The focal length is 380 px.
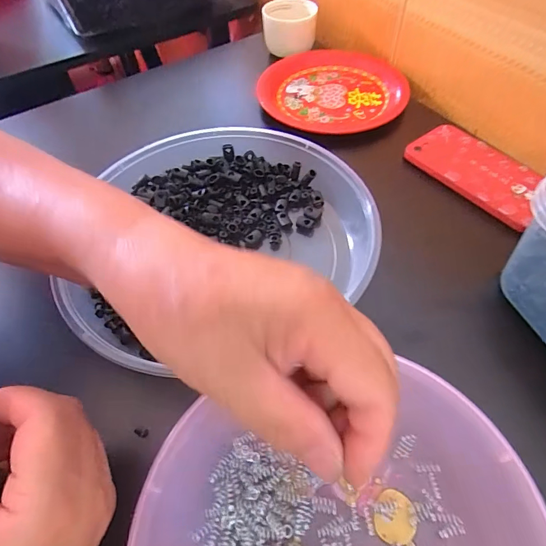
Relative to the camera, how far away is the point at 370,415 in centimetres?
13.4

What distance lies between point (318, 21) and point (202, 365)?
48.5 centimetres

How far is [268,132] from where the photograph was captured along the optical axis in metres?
0.340

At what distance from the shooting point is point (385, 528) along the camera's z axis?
20.2cm

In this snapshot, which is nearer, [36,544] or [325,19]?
[36,544]

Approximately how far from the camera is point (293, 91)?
1.437 feet

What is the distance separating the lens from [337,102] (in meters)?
0.424

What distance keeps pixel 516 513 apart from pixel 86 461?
7.98 inches

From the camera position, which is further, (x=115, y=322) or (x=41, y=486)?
(x=115, y=322)

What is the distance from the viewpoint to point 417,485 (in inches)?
8.34

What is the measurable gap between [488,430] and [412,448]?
43 millimetres

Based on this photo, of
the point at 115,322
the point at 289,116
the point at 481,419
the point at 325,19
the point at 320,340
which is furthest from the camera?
the point at 325,19

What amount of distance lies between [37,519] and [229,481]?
0.098 meters

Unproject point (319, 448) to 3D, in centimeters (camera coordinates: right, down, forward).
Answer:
(1.8, 6.6, 14.3)

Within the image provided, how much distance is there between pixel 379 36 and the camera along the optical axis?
47.9cm

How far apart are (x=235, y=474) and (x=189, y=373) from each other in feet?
0.340

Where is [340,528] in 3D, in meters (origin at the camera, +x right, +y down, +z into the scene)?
(0.035, 0.133, 0.197)

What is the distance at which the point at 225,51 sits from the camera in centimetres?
50.6

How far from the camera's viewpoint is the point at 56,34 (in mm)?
713

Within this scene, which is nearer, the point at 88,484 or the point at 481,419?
the point at 88,484

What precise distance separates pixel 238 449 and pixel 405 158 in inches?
11.69

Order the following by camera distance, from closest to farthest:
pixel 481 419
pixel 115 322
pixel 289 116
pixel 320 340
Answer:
pixel 320 340, pixel 481 419, pixel 115 322, pixel 289 116

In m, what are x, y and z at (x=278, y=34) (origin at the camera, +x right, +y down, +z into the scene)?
(0.007, -0.299, 0.474)
